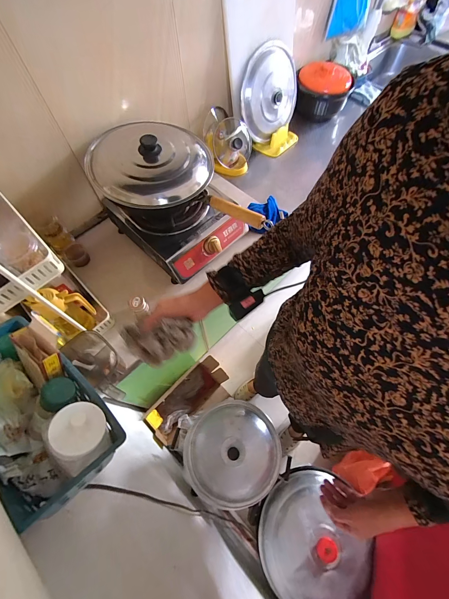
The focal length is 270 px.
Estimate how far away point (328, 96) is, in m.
1.069
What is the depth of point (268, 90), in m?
0.971
